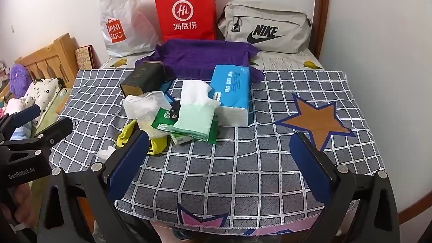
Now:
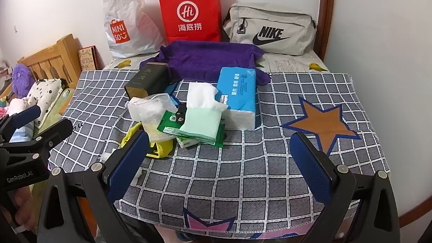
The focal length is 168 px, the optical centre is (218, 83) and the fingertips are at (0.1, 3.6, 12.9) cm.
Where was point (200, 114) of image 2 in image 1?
[193, 111]
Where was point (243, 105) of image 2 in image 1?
[236, 102]
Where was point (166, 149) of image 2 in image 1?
[161, 146]
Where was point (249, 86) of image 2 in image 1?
[243, 83]
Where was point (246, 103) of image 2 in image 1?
[239, 100]
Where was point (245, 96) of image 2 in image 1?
[238, 93]
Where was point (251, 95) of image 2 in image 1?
[244, 92]
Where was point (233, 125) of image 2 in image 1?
[226, 122]
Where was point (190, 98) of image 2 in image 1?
[184, 96]
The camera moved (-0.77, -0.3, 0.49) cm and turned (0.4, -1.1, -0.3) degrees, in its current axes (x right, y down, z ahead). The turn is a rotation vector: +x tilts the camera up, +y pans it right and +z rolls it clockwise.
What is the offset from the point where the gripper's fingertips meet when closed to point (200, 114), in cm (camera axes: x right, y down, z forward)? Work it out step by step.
Same point in image 1: (193, 111)
Lens distortion: small
Corrected for the turn = (193, 111) rotated by (-0.4, 1.1, 0.3) degrees = (196, 112)
Disparity in x = 196 - 200 = -4 px, too small to triangulate
Depth by eye ≈ 30.4 cm
Right of the camera = (x - centre x) · depth / focal length = (200 - 218) · 30.4 / 168 = -3.3 cm
Down from the camera = (y - centre y) · depth / focal length = (114 - 83) · 30.4 / 168 = 5.6 cm
Offset = (right, down, depth) - fingertips = (-3.3, 5.6, 30.4) - (0.1, 3.6, 12.9) = (-3.4, 2.0, 17.5) cm
Would the fingertips close on that exact spot? no
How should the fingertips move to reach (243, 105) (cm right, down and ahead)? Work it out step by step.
Same point in image 1: (236, 102)
Lens distortion: small
Corrected for the turn = (236, 102) rotated by (-0.4, 1.1, 0.3) degrees = (239, 103)
Disparity in x = 239 - 243 = -4 px, too small to triangulate
Depth by eye ≈ 31.7 cm
Right of the camera = (x - centre x) · depth / focal length = (243 - 218) · 31.7 / 168 = 4.7 cm
Down from the camera = (y - centre y) · depth / focal length = (105 - 83) · 31.7 / 168 = 4.2 cm
Offset = (right, down, depth) - fingertips = (4.7, 4.2, 31.7) - (0.1, 3.6, 12.9) = (4.6, 0.6, 18.8) cm
Would the fingertips close on that exact spot? no
